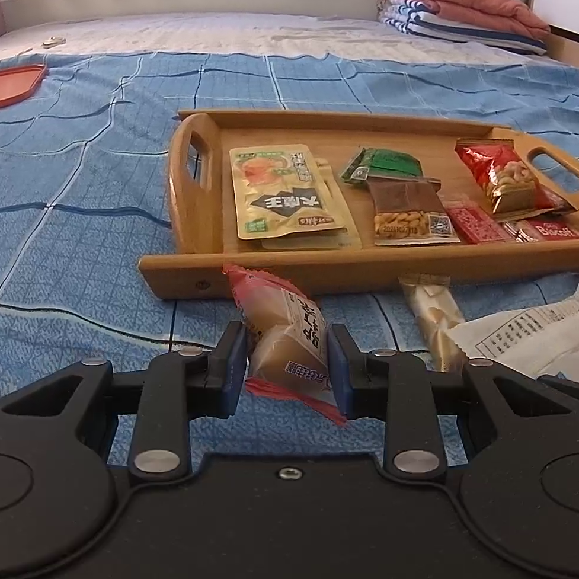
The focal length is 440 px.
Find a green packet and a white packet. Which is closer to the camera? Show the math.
Green packet: at (379, 163), depth ≈ 33.0 cm
White packet: at (573, 338), depth ≈ 17.3 cm
Compare the depths: 17.3 < 33.0
Answer: white packet
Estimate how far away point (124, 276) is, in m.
0.232
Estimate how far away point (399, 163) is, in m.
0.329
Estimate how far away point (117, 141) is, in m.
0.384
